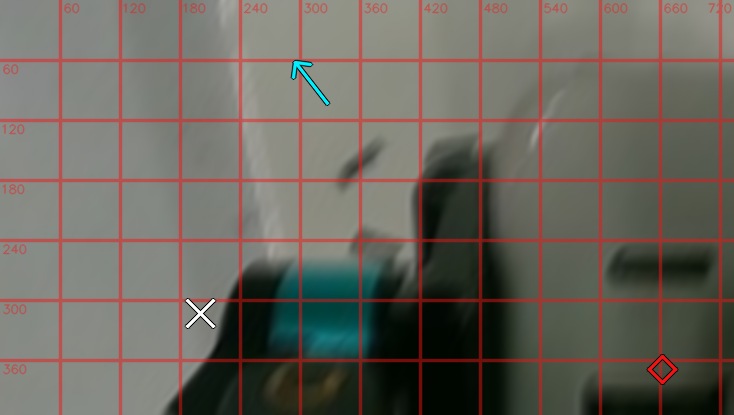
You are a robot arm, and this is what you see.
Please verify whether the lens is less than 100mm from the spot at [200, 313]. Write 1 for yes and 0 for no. 0
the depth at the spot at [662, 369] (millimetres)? Maybe 87mm.
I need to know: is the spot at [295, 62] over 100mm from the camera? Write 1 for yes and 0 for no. 1
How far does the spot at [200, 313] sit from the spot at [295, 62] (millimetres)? Around 62mm.
